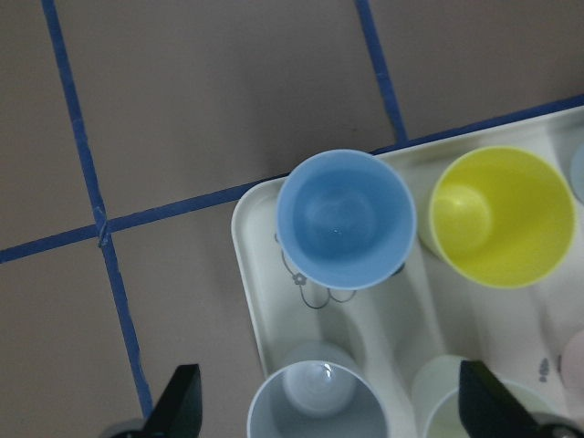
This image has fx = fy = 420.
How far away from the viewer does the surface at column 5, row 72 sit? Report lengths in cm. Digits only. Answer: 33.1
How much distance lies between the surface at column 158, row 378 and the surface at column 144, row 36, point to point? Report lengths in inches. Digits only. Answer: 10.3
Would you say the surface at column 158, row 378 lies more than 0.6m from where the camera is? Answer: nope
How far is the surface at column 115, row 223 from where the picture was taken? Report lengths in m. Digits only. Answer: 0.321
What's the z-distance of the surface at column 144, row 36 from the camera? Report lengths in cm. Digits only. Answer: 32.6
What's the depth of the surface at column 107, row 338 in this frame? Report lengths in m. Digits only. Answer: 0.318
